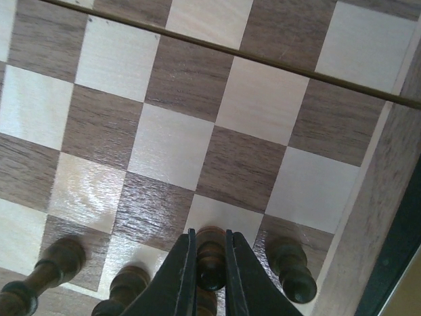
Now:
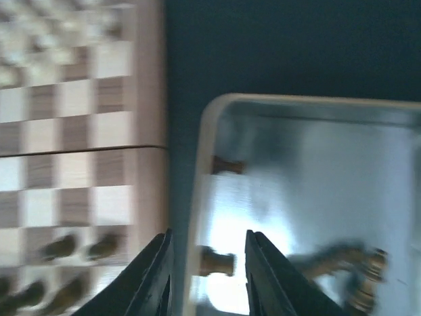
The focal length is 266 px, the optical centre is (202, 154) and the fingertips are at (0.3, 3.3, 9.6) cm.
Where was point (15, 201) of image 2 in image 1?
[131, 119]
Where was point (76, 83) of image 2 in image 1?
out of view
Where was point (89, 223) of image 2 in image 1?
[264, 208]
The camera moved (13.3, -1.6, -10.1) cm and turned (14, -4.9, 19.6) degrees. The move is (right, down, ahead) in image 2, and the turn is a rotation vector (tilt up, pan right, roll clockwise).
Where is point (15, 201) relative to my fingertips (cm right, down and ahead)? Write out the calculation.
In image 1: (131, 119)
Lens distortion: small
Without the rotation = (131, 119) rotated by (-14, 4.9, -19.6) degrees = (158, 205)
Shift in x = 158 − 15 = 143 px
Pixels from centre = 158 − 202 = -44 px
Depth = (focal length × move right − pixels from centre × move ahead) / shift = (266 × 13.3 − (-44) × (-10.1)) / 143 = (3537.8 − 444.4) / 143 = 3093.4 / 143 = 21.6 cm
Right of the camera = (x − centre x) × depth / focal length = (15 − 202) × 21.6 / 266 = -15.2 cm
Down from the camera = (y − centre y) × depth / focal length = (201 − 154) × 21.6 / 266 = 3.8 cm
Offset = (right, down, depth) − fingertips = (-15.2, 3.8, 21.6) − (0.3, 3.3, 9.6) = (-15.5, 0.5, 12.0) cm
Between the fingers? no
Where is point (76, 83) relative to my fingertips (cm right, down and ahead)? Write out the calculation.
In image 1: out of view, so can't triangulate
Depth ≈ 21.7 cm
Right of the camera = (x − centre x) × depth / focal length = (76 − 202) × 21.7 / 266 = -10.3 cm
Down from the camera = (y − centre y) × depth / focal length = (83 − 154) × 21.7 / 266 = -5.8 cm
Offset = (right, down, depth) − fingertips = (-10.3, -5.8, 21.7) − (0.3, 3.3, 9.6) = (-10.6, -9.1, 12.1) cm
Between the fingers? no
